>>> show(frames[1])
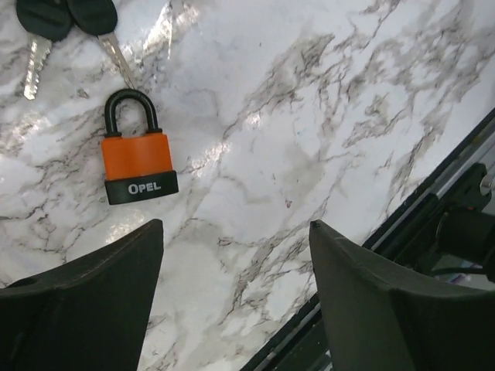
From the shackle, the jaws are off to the right as seen in the photo.
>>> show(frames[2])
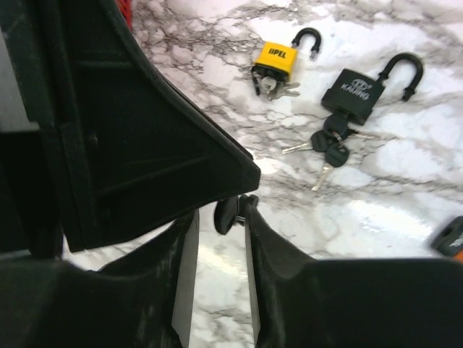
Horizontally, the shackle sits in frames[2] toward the right.
